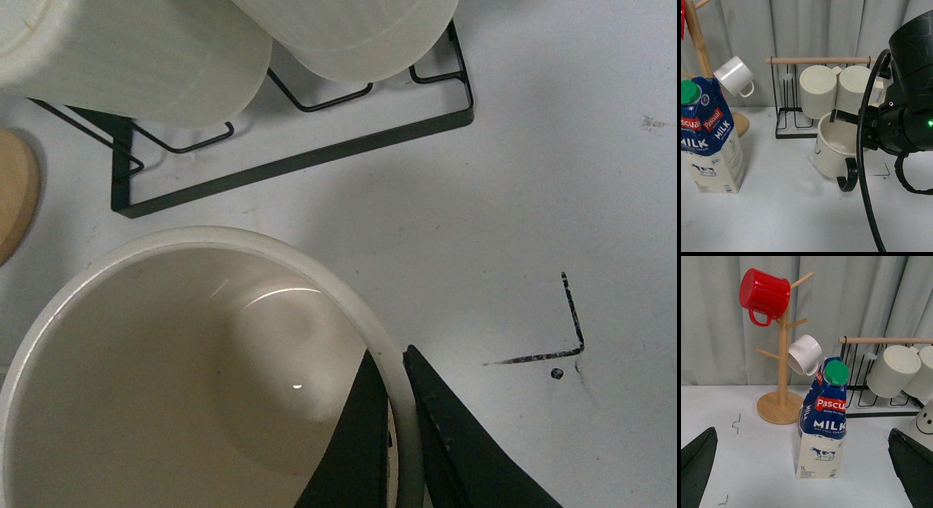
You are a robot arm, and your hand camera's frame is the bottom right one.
> The cup at (932, 423), relative to the gripper: left side or right side?
right
> Which direction and how far sideways to align the fingertips with the milk at (822, 424)? (Unit: inches)
right: 1.9 inches
> How far does the arm still need to advance before the fingertips are even with the cup at (932, 423)? (Unit: inches)
approx. 7.9 inches
> How far is it, along the gripper's heading, from the fingertips to the milk at (822, 424)? (Unit: inches)
approx. 5.5 inches
